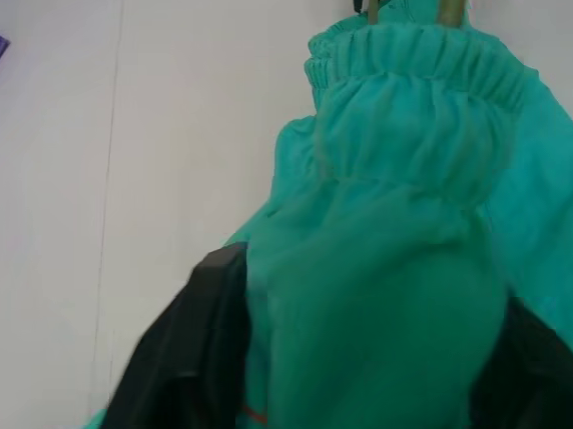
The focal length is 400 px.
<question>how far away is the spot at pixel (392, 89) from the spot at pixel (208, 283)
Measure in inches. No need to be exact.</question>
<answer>2 in</answer>
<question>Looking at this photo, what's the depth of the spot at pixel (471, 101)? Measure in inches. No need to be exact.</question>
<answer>3 in</answer>
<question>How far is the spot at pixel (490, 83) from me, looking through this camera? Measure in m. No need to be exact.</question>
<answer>0.07 m</answer>
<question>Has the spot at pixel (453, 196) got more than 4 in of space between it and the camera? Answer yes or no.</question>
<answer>no</answer>
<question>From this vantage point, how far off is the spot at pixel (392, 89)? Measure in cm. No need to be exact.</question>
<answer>7 cm</answer>
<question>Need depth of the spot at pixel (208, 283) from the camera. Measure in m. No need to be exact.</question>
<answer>0.07 m</answer>
